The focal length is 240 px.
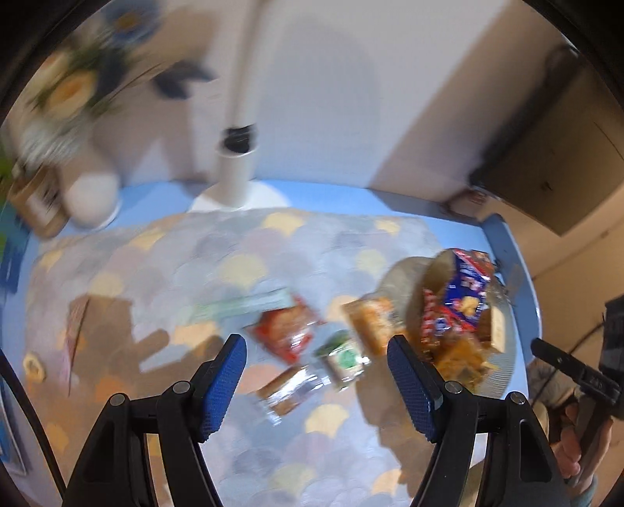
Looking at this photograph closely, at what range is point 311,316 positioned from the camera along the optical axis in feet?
0.909

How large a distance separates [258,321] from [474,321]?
1.039 ft

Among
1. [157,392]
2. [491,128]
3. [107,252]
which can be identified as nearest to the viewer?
[157,392]

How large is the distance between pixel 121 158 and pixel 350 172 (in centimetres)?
39.6

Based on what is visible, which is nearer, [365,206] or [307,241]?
[307,241]

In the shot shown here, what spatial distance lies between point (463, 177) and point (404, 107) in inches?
10.35

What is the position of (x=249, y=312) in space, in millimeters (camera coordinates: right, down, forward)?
(-75, 47, 279)

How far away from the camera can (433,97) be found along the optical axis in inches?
10.06

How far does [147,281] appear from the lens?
0.812ft

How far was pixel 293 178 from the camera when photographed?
0.396 metres

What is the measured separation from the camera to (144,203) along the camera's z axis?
29.9 centimetres

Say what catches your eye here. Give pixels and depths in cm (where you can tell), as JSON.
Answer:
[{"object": "green-labelled packet", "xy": [343, 357], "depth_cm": 27.7}, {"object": "red packet", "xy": [287, 332], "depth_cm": 26.3}, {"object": "orange biscuit packet", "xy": [371, 320], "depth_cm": 29.3}, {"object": "clear-wrapped bar", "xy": [291, 390]}, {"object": "patterned cloth", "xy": [242, 257], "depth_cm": 29.1}]

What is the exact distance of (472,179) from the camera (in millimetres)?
311

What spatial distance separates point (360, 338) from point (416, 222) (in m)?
0.277

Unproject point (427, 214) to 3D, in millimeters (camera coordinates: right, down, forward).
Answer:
(262, -132, 490)

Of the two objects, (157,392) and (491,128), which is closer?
(157,392)

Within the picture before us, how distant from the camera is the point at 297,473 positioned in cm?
21.6

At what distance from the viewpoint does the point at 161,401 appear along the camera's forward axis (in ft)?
0.204
